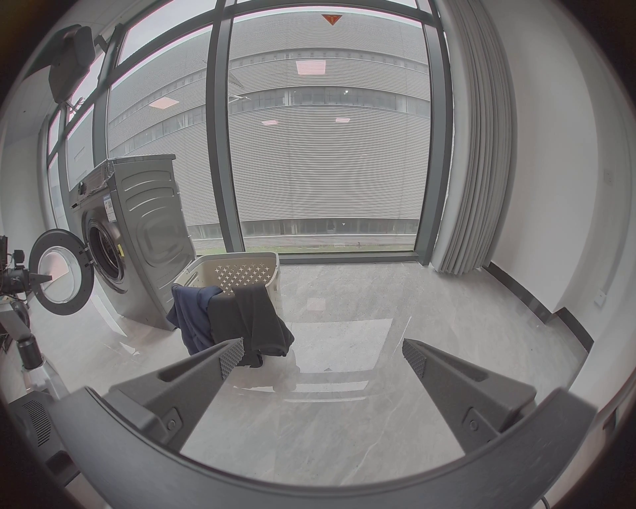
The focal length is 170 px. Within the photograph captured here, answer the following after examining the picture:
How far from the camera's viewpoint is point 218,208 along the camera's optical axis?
1.025m

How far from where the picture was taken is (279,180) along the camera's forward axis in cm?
111.8

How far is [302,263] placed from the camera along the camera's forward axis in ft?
4.306

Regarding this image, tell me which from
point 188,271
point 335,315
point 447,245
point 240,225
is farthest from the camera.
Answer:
point 240,225

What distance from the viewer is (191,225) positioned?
1.222 metres

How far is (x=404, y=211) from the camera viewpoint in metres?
1.230

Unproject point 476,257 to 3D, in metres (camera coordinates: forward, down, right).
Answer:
(1.033, 0.032, 1.219)

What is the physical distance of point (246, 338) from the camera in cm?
52.0

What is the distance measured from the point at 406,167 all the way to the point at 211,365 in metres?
1.399

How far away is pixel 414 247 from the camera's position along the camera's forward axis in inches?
53.53

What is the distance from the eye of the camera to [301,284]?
3.565 ft

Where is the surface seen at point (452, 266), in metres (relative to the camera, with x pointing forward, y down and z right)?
(1.059, 0.096, 0.988)

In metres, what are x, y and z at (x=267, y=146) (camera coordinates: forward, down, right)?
(1.006, -0.718, -0.340)

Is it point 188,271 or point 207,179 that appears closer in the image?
point 188,271

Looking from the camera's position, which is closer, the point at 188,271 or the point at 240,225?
the point at 188,271

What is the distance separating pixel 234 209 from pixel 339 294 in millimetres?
936

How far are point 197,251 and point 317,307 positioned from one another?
3.908 feet

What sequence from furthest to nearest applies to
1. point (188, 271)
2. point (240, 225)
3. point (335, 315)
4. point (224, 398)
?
point (240, 225) → point (335, 315) → point (188, 271) → point (224, 398)

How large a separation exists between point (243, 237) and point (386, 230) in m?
1.137

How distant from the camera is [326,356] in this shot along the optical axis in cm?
63.7

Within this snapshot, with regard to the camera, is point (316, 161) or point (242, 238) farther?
point (242, 238)

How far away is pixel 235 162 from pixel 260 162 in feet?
0.603

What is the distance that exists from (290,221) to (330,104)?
0.856 metres
